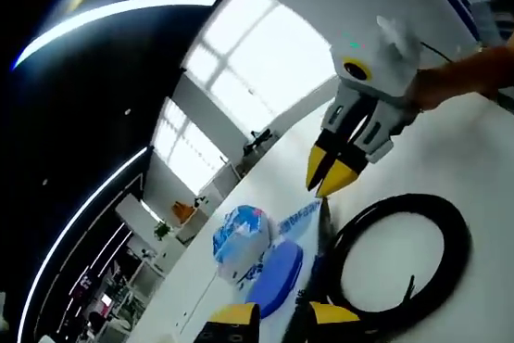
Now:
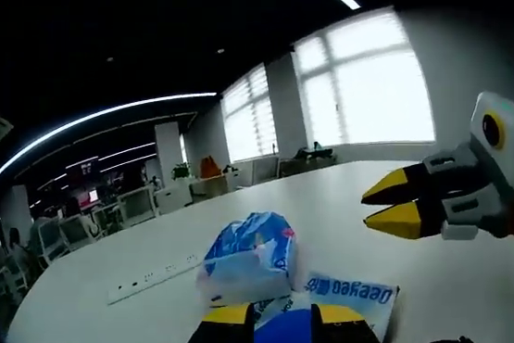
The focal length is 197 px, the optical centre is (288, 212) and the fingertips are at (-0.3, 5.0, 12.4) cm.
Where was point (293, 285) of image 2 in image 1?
[270, 237]
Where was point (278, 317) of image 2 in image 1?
[271, 256]
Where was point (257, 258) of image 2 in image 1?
[239, 233]
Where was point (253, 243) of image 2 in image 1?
[234, 228]
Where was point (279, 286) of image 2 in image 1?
[262, 242]
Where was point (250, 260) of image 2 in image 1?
[237, 237]
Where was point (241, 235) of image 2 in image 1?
[225, 229]
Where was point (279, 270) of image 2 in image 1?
[256, 232]
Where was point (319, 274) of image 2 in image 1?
[282, 221]
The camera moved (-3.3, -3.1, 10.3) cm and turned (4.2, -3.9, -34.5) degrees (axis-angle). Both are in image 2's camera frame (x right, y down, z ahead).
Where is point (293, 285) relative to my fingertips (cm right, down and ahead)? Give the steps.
In image 1: (270, 237)
Lens distortion: small
With the camera's turn undone = (270, 237) rotated by (-4.2, 3.9, 34.5) degrees = (267, 240)
Parallax in y = 240 − 285 = -45 px
Pixels from centre = 240 − 212 = 28 px
Depth = (focal length × move down − pixels from centre × move ahead) / parallax = (197 × (-3.1) − 28 × 10.3) / (-45) = (-610.7 − 288.4) / (-45) = -899.1 / (-45) = 20.0 cm
Right of the camera ≈ 0.5 cm
Down from the camera ≈ 7.7 cm
Offset = (right, down, depth) − fingertips = (0.5, 7.7, 20.0) − (-0.3, 5.0, 12.4) = (0.8, 2.7, 7.6) cm
Between the fingers? no
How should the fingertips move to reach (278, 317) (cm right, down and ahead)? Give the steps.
In image 1: (271, 256)
Lens distortion: too large to triangulate
Depth ≈ 14.5 cm
Right of the camera ≈ -0.8 cm
Down from the camera ≈ 8.6 cm
Offset = (right, down, depth) − fingertips = (-0.8, 8.6, 14.5) − (-0.3, 5.0, 12.4) = (-0.5, 3.6, 2.1) cm
Between the fingers? no
